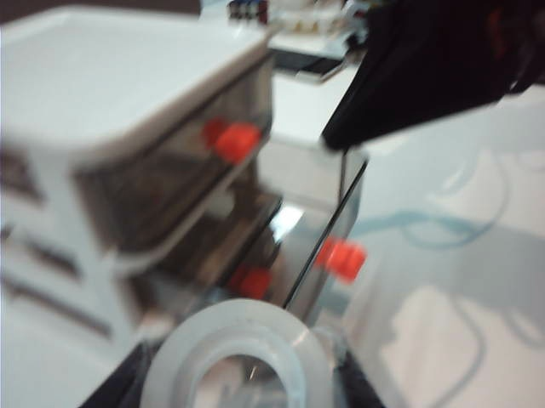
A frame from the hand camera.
Compute the depth of point 474,81 in camera coordinates. A rough figure will do. Tell me briefly. Roughly 0.18 m.
camera to point 492,351 distance pls
A rough figure will do. Tell me briefly. I'd say 0.23 m.
How far does point 60,42 lie from the point of view of this shot? A rough figure will do. Tell me briefly. 0.22 m from the camera.
I'd like to know the distance between point 474,81 and point 417,390. A rough figure will do. Tell me briefly. Around 0.17 m.
camera to point 185,111 distance pls
A rough figure will do. Tell me briefly. Around 0.16 m.
Can you measure point 60,42 to point 492,351? A rough figure will do. Tell me briefly. Best guess: 0.31 m.
